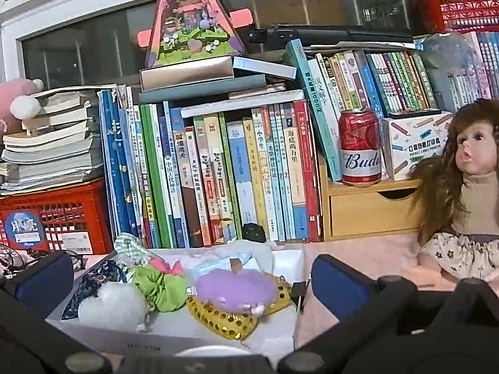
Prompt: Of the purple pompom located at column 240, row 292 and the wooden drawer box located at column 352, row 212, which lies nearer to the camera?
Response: The purple pompom.

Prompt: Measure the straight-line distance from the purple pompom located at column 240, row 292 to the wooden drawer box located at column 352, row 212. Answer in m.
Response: ~0.302 m.

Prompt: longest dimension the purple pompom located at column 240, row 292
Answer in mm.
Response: ~80 mm.

